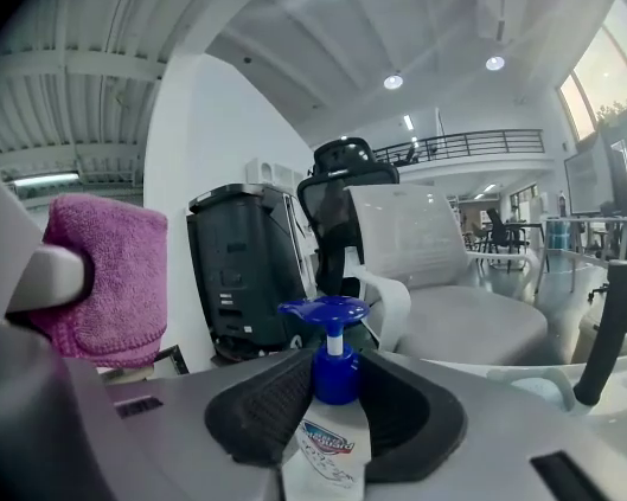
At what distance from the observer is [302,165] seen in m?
3.358

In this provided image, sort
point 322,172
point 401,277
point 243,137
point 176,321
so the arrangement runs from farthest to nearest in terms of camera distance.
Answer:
point 243,137 > point 176,321 > point 322,172 > point 401,277

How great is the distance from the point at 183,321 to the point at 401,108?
279.47 inches

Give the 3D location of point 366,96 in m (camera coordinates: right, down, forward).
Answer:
(1.553, -4.984, 4.623)

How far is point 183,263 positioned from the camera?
99.5 cm

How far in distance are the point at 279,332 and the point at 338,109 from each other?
6830 millimetres

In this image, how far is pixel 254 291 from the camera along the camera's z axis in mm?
923

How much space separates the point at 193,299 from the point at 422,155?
21.004ft

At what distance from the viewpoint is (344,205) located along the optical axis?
32.81 inches

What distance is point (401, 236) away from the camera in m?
0.623

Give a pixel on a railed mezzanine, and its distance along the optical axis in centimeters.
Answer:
(464, 142), 384.8 centimeters

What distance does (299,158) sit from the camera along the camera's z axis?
3.285 metres

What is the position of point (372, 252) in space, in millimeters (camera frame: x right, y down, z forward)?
(199, 7, 583)

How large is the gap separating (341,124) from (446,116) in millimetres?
3451

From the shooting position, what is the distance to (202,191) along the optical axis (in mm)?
1828

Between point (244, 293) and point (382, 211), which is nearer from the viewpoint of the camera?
point (382, 211)

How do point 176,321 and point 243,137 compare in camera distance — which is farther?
point 243,137

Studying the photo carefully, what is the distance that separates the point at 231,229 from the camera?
0.931 meters
